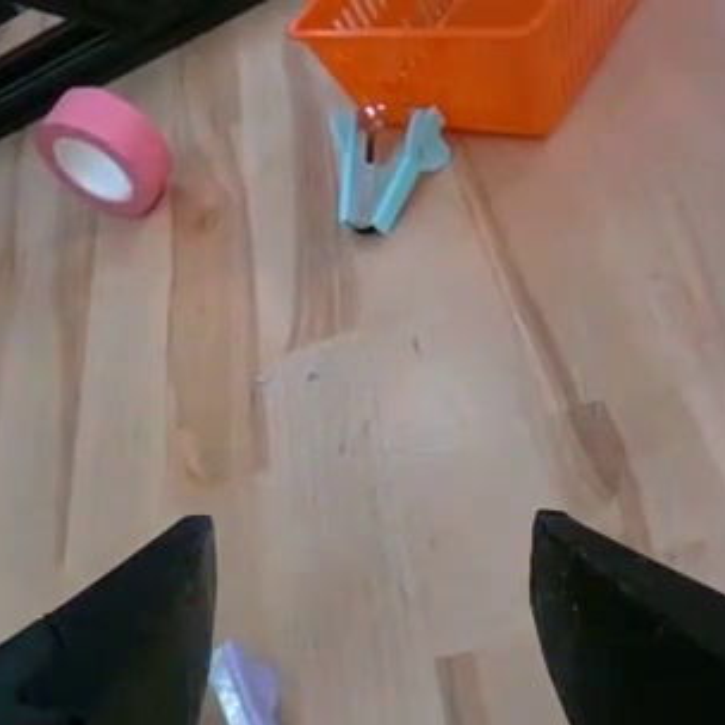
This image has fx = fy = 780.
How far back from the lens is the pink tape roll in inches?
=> 14.1 inches
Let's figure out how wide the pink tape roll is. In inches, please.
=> 2.4 inches
